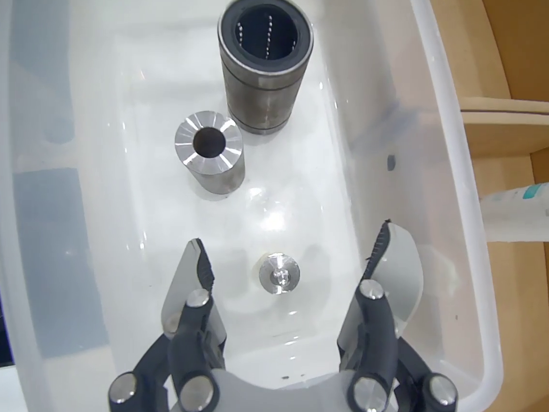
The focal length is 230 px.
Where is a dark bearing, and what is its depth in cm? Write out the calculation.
Location: (266, 82)
Edges: (222, 67), (309, 57)
Size in the image = √((309 - 222)² + (67 - 57)²) = 88 px
Real size ≈ 4.8 cm
Distance from the camera = focal length · real size / size in the image = 230 · 4.8 / 88 = 12.5 cm
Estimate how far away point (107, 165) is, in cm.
16.6
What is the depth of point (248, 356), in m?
0.180
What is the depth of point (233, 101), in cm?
15.3
